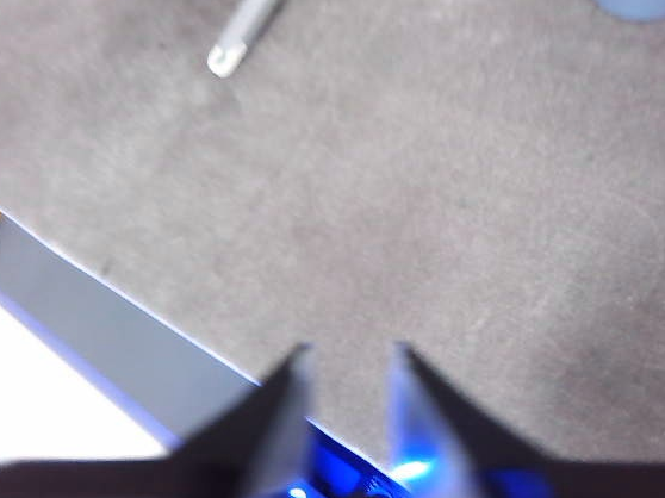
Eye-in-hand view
Q1. Which one is more in the foreground, the surface at (588,153) or the surface at (410,70)? Reply in plain English.
A1. Of the surface at (410,70) and the surface at (588,153), the one nearer the lens is the surface at (588,153).

Q2. What is the Euclidean distance between the surface at (249,450) and the surface at (410,70)? Reply in plain English.
A2. The segment joining the surface at (249,450) and the surface at (410,70) has a length of 25.9 cm.

Q3. Quick one: the surface at (222,192) nearer the lens than the surface at (585,369)? (yes/no)
A3. no

Q4. Please determine how far apart the surface at (265,250) and the surface at (299,365) are. Reply in plain English.
A4. From the surface at (265,250) to the surface at (299,365) it is 18.4 cm.

Q5. How far is the surface at (265,250) from where the picture was taken? Reply in plain English.
A5. From the look of it, the surface at (265,250) is 29.9 cm from the camera.

Q6. Which is closer to where the photo was taken from, the surface at (249,450) or the surface at (299,365)? Reply in plain English.
A6. For the surface at (249,450) versus the surface at (299,365), closer to the camera is the surface at (249,450).

